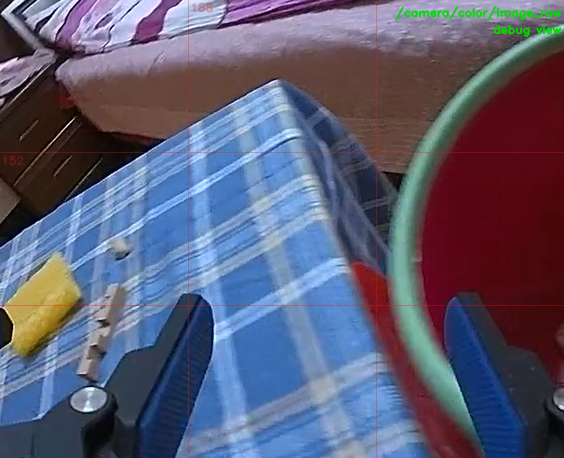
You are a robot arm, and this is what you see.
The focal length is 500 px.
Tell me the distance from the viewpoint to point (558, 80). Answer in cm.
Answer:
24.8 cm.
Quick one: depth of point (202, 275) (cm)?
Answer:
32.6 cm.
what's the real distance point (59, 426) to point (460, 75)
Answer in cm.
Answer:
66.1 cm.
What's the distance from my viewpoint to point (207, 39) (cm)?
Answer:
102.2 cm.
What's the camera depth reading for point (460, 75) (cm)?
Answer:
62.4 cm.
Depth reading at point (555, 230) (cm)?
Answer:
31.4 cm.
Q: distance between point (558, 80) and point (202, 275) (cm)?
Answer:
25.2 cm.
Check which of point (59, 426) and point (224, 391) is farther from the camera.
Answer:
Point (224, 391).
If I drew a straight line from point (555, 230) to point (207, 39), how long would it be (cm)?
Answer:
89.3 cm.
